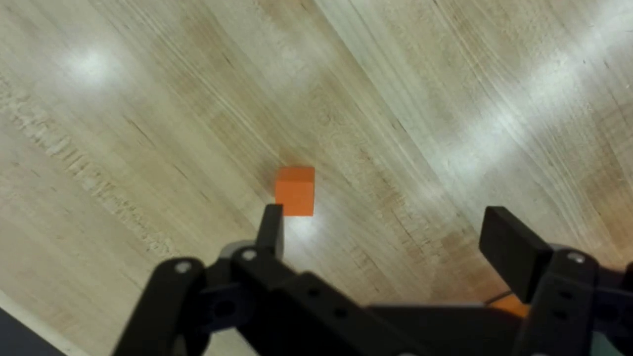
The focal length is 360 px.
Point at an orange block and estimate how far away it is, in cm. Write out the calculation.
Position in the image: (296, 193)
Opposite edges: (294, 166), (294, 216)
Apparent size = 216 − 166 = 50 px
Actual size ≈ 3.6 cm
Distance = focal length × actual size ÷ apparent size = 360 × 3.6 ÷ 50 = 25.9 cm
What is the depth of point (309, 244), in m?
0.28
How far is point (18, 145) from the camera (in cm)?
25.5
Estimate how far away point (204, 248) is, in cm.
28.7
